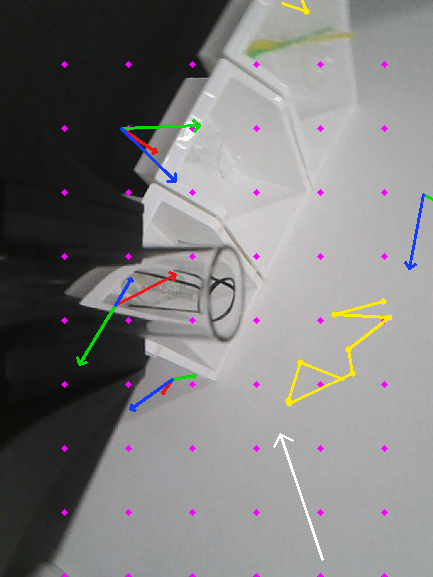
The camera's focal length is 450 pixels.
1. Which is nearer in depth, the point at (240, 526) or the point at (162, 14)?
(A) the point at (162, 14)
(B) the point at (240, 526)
(A) the point at (162, 14)
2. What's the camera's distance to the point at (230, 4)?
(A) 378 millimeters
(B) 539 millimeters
(B) 539 millimeters
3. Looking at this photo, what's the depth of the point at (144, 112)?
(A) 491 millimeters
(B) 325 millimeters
(A) 491 millimeters
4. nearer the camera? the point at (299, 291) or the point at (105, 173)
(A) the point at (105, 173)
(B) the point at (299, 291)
(A) the point at (105, 173)
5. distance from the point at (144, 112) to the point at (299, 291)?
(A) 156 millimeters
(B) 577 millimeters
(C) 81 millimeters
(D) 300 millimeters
(D) 300 millimeters
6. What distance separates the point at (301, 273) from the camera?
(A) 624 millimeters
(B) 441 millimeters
(A) 624 millimeters
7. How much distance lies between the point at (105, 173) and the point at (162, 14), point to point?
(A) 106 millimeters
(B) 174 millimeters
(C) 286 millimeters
(B) 174 millimeters
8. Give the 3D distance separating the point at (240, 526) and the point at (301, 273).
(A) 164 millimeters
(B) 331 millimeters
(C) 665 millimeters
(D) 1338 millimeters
(B) 331 millimeters
